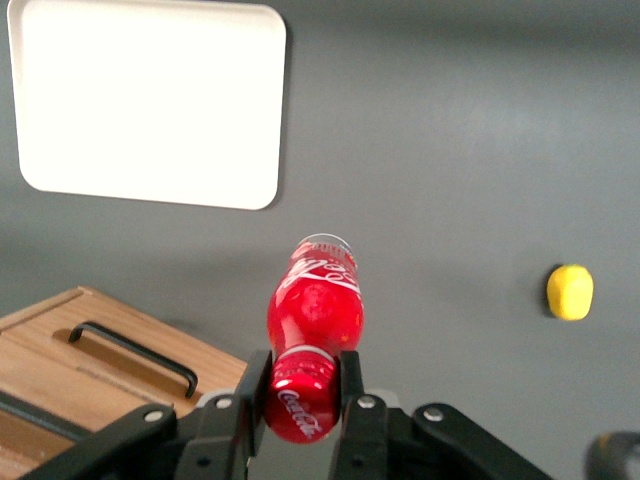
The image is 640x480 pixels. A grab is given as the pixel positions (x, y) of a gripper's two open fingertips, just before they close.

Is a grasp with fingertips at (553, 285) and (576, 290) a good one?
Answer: No

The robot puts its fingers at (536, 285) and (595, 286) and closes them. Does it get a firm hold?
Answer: Yes

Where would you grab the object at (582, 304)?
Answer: [[534, 292], [596, 290]]

